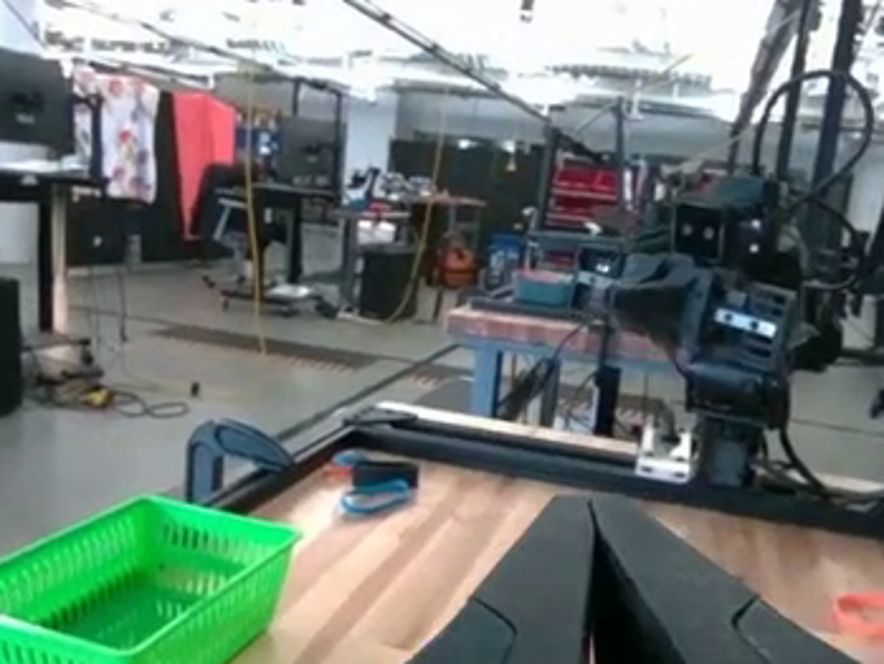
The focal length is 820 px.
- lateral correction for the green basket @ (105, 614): Left
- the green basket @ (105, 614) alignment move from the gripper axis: Left by 9.7 in / down by 8.7 in
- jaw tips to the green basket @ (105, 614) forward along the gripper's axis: 11.6 in
